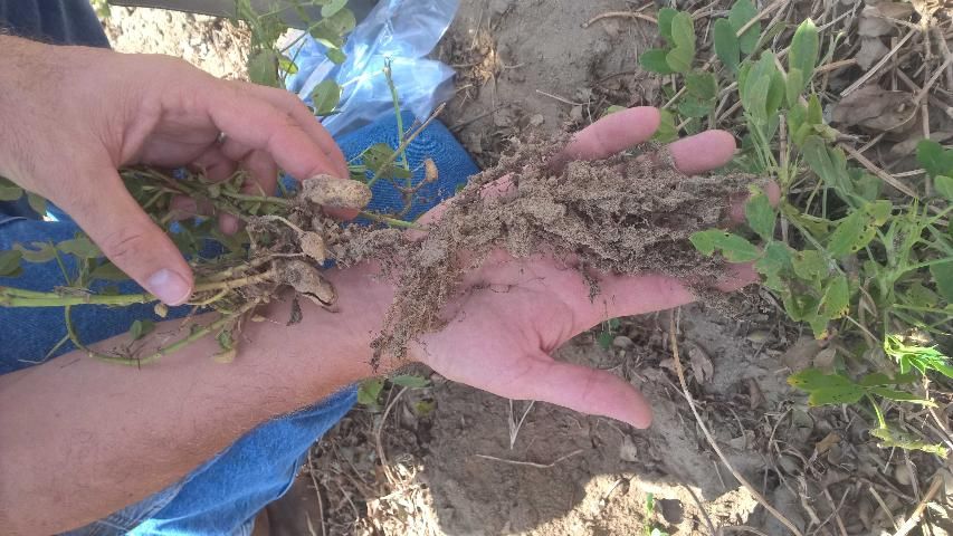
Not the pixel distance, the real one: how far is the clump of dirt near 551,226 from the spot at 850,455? 22 cm
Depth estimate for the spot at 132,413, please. 44 cm
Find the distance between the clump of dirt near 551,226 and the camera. 37 cm
